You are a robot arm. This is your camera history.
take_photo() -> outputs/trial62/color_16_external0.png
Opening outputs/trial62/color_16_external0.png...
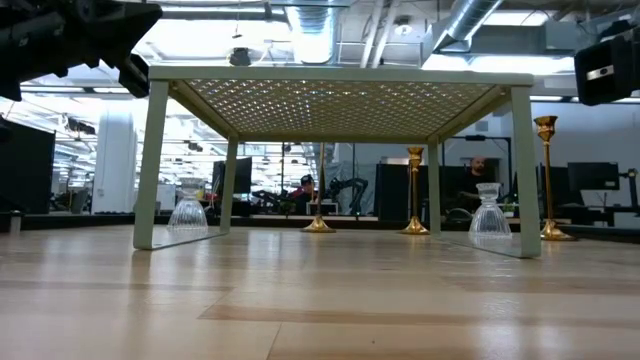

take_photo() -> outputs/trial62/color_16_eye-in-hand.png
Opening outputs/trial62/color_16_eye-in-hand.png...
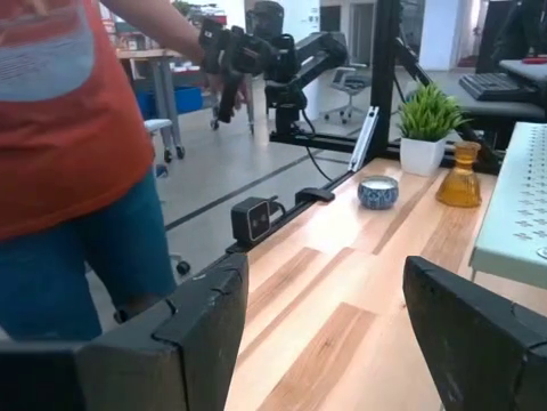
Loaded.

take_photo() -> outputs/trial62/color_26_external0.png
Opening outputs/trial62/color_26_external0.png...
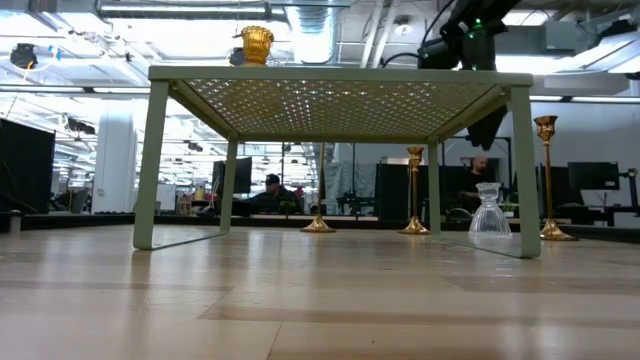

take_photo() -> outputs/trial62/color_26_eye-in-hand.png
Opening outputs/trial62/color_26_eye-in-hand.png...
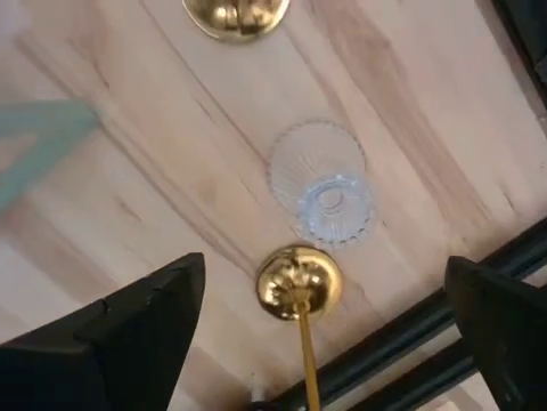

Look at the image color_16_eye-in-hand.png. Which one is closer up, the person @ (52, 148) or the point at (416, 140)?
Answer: The person @ (52, 148).
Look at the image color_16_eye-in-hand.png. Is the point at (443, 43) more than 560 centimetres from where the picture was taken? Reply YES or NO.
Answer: NO.
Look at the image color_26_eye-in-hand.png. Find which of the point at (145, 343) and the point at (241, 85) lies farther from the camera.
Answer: The point at (241, 85).
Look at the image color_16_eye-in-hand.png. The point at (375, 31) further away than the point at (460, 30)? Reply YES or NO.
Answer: NO.
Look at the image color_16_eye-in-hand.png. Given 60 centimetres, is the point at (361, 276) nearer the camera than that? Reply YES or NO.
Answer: YES.
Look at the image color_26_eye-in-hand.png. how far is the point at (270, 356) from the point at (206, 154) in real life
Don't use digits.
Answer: Eighteen centimetres.
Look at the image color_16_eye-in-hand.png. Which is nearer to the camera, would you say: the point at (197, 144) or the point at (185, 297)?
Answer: The point at (185, 297).
